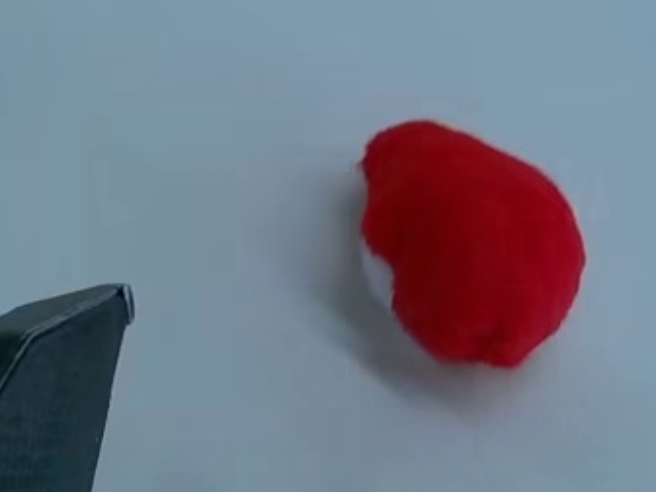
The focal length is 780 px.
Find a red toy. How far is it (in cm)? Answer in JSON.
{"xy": [475, 243], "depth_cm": 17.0}
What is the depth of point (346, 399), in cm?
18.3
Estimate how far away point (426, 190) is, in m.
0.18
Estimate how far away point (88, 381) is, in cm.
8.8
